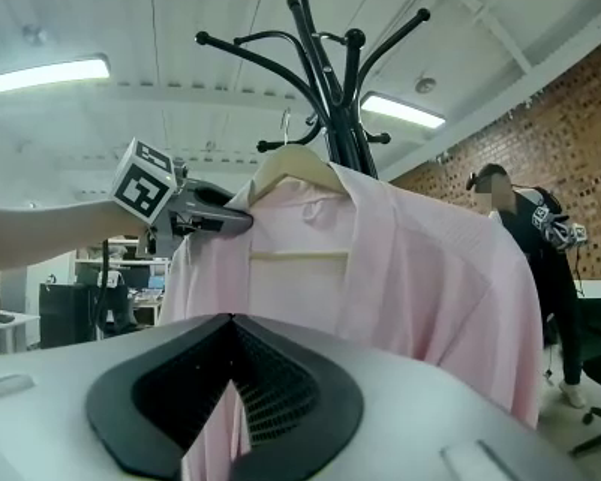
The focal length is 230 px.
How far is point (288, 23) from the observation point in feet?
4.14

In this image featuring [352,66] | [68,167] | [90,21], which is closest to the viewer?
[352,66]

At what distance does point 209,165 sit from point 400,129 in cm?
289.5

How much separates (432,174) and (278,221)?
354.6 cm

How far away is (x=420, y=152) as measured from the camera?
3231mm

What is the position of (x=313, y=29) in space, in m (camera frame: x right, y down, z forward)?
(0.048, -0.364, 0.306)

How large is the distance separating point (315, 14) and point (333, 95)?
1.72m

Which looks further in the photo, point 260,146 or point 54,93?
point 54,93

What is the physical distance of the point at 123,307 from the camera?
2541 millimetres

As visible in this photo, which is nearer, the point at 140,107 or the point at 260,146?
the point at 260,146

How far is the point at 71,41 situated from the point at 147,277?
11.271ft

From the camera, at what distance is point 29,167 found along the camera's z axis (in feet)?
5.00

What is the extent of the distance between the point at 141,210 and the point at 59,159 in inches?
156.77

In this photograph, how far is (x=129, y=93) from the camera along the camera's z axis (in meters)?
1.40

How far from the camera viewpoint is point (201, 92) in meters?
1.72

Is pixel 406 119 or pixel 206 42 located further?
pixel 406 119

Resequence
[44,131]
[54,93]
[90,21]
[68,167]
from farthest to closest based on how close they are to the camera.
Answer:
[68,167], [44,131], [54,93], [90,21]

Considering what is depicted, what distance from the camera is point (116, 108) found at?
5.217 ft

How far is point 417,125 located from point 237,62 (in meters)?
2.56

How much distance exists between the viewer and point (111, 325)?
7.796 ft

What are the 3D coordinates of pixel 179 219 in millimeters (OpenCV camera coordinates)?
(-156, -25, 263)

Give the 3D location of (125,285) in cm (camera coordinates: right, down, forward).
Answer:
(-242.5, 73.3, 258.4)

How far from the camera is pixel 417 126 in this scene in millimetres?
2925
